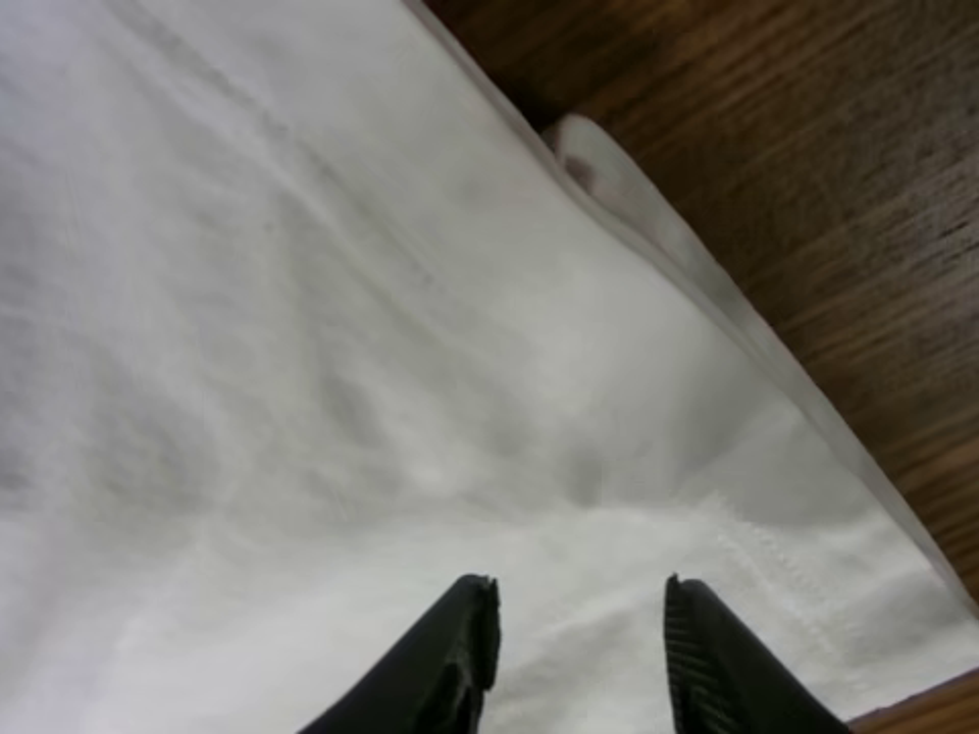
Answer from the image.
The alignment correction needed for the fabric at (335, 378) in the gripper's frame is 3.9cm to the left and 2.5cm up.
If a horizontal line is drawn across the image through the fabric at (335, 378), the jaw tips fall below it.
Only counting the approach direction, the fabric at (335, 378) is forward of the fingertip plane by 2.3cm.
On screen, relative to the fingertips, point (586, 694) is lower.
